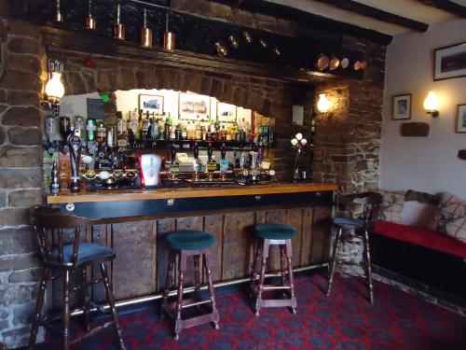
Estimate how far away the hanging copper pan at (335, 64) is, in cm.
386.7
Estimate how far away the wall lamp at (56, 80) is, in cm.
311.5
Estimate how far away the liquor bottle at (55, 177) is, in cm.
279.7
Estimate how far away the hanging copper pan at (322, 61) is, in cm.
378.3
